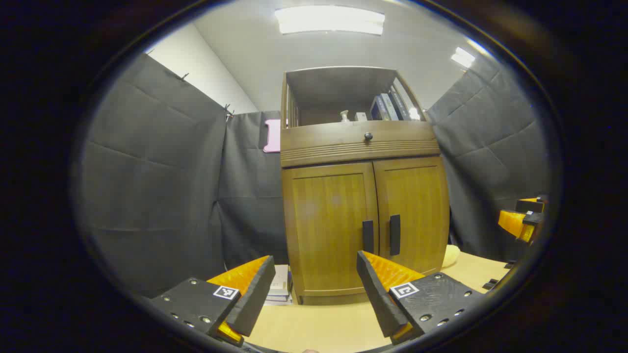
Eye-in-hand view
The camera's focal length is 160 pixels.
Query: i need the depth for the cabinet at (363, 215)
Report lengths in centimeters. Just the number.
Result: 31.2
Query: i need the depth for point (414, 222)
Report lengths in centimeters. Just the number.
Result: 29.4
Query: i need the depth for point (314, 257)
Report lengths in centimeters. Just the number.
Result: 30.4
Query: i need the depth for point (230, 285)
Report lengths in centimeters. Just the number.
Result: 6.6
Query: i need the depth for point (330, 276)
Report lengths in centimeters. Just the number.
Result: 29.5
